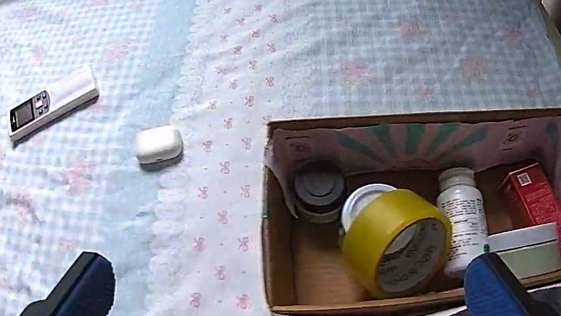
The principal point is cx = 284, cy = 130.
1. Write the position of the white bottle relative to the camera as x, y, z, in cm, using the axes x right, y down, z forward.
(17.0, 5.7, 37.8)
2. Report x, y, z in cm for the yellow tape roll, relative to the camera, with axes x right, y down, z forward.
(9.2, 12.1, 35.2)
